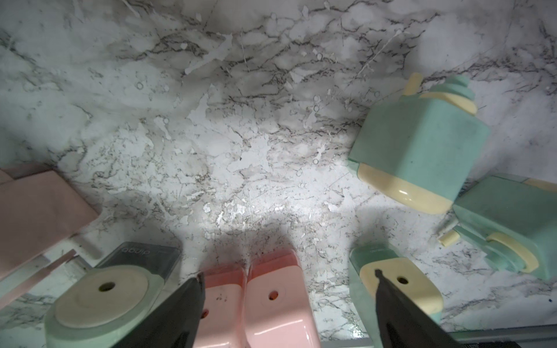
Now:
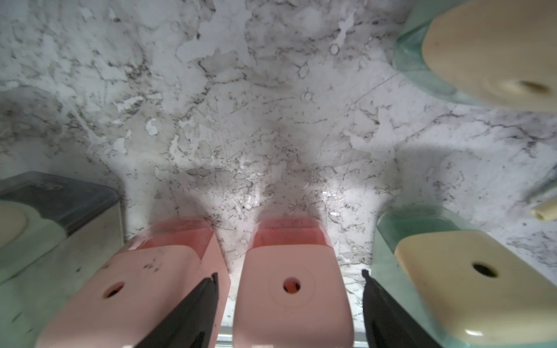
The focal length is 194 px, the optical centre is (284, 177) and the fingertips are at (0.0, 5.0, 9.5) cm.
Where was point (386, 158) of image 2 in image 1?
[350, 215]
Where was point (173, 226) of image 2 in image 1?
[215, 270]
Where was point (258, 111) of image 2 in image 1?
[273, 195]
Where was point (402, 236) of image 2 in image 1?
[363, 263]
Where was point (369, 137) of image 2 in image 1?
[339, 204]
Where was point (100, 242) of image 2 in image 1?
[172, 286]
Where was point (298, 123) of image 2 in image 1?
[297, 199]
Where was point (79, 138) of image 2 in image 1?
[158, 217]
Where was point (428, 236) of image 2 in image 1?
[377, 263]
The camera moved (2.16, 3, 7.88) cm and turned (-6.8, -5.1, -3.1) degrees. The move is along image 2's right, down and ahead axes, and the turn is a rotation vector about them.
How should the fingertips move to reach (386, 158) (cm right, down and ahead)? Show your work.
In image 1: (350, 215)
Lens distortion: small, but non-square pixels can throw off triangulation
Depth: about 12.7 cm
Right of the camera = (x - centre x) * depth / focal length = (386 - 284) * 12.7 / 194 = 6.7 cm
Down from the camera = (y - centre y) * depth / focal length = (158 - 177) * 12.7 / 194 = -1.2 cm
From the fingertips = (right, down, depth) - fingertips = (6.7, -1.2, 12.7) - (0.0, 5.0, 9.5) = (6.7, -6.2, 3.2) cm
Is that point where the fingertips would close? no
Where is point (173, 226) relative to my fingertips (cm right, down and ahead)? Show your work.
In image 1: (215, 270)
Lens distortion: small
Without the rotation = (215, 270) rotated by (6.8, 5.1, 3.1) degrees = (233, 238)
Parallax in x = 233 - 173 = 60 px
Pixels from centre = 233 - 284 = -51 px
Depth = (focal length * move right - pixels from centre * move ahead) / parallax = (194 * 2.16 - (-51) * 7.88) / 60 = (419.04 - (-401.88)) / 60 = 820.92 / 60 = 13.7 cm
Right of the camera: about -7.8 cm
Down from the camera: about 3.3 cm
From the fingertips = (right, down, depth) - fingertips = (-7.8, 3.3, 13.7) - (0.0, 5.0, 9.5) = (-7.8, -1.7, 4.2) cm
Is that point where the fingertips would close? no
